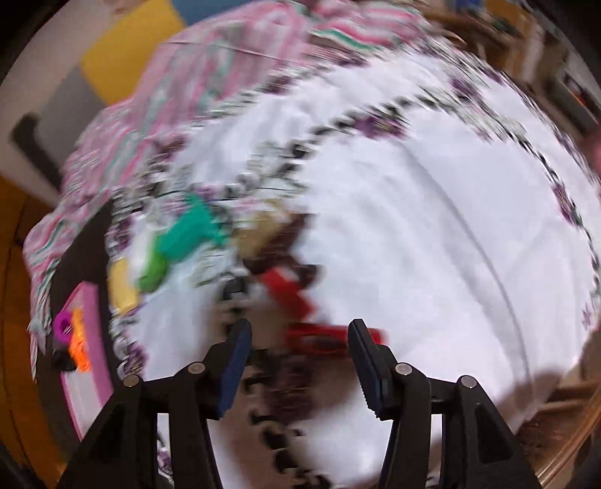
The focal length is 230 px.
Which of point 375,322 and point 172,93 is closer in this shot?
point 375,322

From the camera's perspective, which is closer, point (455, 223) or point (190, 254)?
point (455, 223)

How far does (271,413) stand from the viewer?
6.03 inches

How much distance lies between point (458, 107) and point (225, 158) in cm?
31.4

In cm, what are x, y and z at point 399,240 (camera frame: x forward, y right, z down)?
(17.3, 8.0, -1.8)

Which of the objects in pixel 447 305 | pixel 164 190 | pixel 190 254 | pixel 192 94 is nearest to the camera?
pixel 447 305

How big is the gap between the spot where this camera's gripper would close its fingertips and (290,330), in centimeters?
3.0

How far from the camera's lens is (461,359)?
0.433 ft

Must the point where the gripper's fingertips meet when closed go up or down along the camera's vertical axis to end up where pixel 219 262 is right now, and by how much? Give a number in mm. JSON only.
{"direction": "up", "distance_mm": 36}

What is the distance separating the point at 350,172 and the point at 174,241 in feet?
0.581

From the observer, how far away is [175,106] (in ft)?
1.286

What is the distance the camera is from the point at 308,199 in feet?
0.675

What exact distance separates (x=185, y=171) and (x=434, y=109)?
330 millimetres

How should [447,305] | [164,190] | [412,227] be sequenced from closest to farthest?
[447,305] < [412,227] < [164,190]

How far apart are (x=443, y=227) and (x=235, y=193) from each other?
0.203 meters

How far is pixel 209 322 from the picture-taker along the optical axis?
19.1cm

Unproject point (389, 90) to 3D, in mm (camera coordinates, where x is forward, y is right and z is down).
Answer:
(228, 122, -231)

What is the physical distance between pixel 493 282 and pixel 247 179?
257 mm

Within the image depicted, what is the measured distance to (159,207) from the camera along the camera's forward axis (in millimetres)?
252

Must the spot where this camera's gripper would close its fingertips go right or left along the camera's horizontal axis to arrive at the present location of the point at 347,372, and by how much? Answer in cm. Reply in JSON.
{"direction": "right", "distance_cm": 3.4}

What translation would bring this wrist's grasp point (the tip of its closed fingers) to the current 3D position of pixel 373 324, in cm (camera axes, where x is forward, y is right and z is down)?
(3.0, 5.3, 0.8)

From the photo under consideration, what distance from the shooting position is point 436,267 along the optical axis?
0.518ft

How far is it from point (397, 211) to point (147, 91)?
2.124 feet

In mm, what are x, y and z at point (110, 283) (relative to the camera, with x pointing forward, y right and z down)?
(207, -224, 25)

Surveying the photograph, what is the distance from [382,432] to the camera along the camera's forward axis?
0.427 feet

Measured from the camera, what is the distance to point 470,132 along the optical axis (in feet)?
0.603
